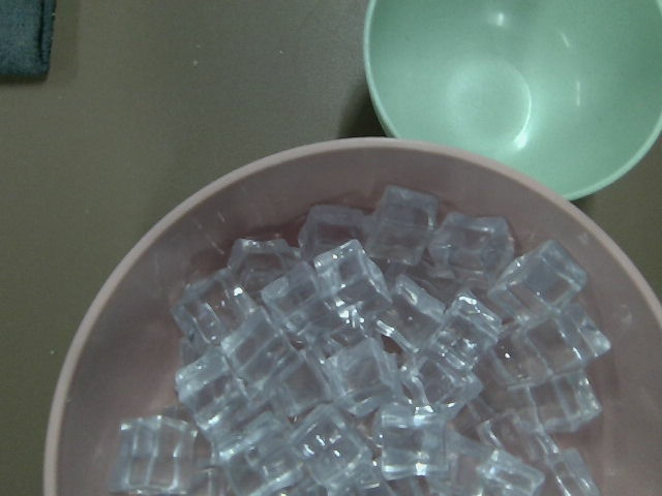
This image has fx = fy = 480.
<question>how far away is the spot at pixel (541,135) from the spot at pixel (261,415)
(A) 3.7in
(B) 7.6in</question>
<answer>(B) 7.6in</answer>
<question>how far away is the spot at pixel (606,420) from the spot at pixel (48,282)
(A) 2.7in
(B) 10.3in
(C) 6.6in
(D) 4.2in</question>
<answer>(B) 10.3in</answer>
<question>how far away is the spot at pixel (98,83) from the spot at pixel (384,425)
(A) 5.4in
(B) 8.8in</question>
<answer>(B) 8.8in</answer>
<question>Need depth of the spot at pixel (541,135) from the camera.
(A) 15.8in
(B) 9.8in</question>
<answer>(B) 9.8in</answer>
